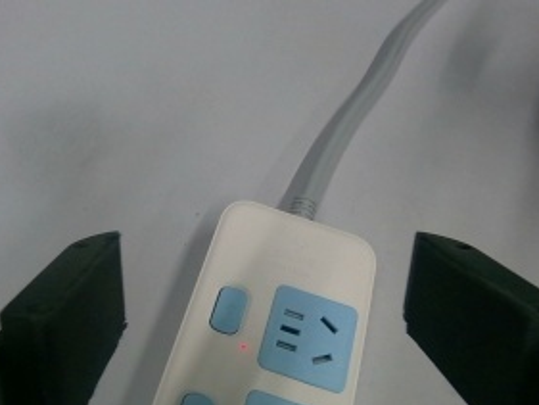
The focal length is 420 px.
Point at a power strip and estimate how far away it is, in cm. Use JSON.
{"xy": [254, 398], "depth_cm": 15.1}
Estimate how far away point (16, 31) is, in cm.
25.2
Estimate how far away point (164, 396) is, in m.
0.149
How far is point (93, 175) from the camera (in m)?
0.217
